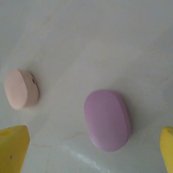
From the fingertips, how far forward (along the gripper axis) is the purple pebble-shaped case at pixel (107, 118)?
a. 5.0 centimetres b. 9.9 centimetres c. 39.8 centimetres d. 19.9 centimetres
a
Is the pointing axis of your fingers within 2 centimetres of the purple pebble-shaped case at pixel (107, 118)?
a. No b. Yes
a
